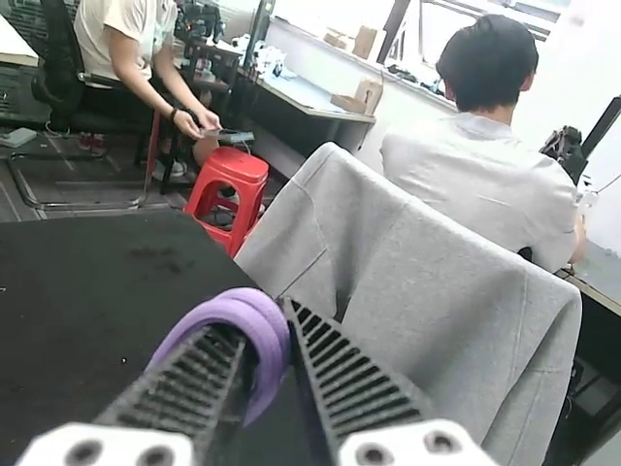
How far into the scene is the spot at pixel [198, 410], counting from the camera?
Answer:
8.6cm
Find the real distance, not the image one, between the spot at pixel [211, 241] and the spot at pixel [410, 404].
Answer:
75.0cm
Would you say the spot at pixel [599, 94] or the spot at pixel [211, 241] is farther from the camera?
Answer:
the spot at pixel [599, 94]
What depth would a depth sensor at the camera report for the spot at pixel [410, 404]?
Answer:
8.3cm
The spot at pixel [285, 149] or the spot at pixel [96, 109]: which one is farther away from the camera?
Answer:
the spot at pixel [285, 149]
